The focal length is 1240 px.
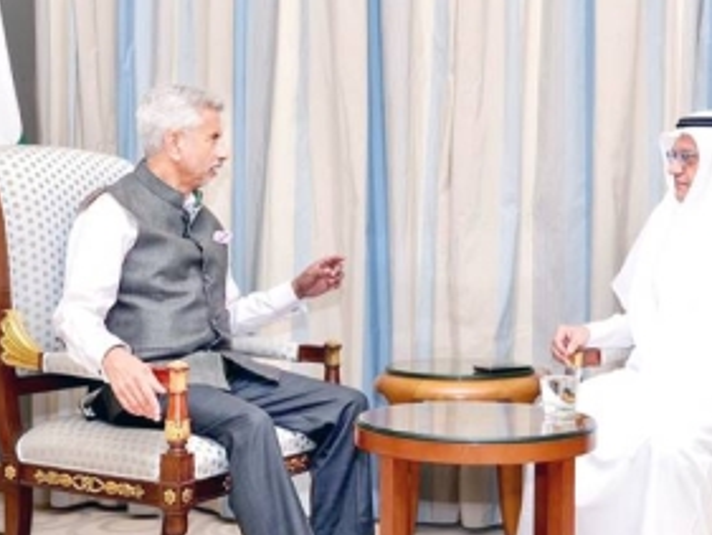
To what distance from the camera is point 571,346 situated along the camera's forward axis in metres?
3.18

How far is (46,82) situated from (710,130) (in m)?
2.20

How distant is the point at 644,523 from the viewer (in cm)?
273

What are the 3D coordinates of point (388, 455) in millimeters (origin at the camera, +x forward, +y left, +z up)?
(2409, -65, -363)

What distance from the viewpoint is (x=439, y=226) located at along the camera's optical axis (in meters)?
3.89

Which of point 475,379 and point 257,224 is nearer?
point 475,379

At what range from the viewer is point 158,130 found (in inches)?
117

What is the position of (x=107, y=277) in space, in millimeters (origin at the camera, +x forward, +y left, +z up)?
(2840, 556, -23)

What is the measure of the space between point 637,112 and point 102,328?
5.97ft

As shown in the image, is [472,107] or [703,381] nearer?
[703,381]

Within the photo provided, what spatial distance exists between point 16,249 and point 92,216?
0.31 meters

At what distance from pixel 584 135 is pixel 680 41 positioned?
1.33 ft

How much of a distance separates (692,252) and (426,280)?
3.34 feet

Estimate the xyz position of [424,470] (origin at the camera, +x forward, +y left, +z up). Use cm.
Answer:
(393, -22, -64)

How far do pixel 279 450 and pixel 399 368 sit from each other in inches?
25.7

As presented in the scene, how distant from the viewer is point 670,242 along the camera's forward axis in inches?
125

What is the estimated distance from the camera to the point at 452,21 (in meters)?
3.87

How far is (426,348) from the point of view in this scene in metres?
3.92

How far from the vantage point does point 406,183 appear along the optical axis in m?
3.94

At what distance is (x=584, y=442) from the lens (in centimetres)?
241

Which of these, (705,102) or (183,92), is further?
(705,102)
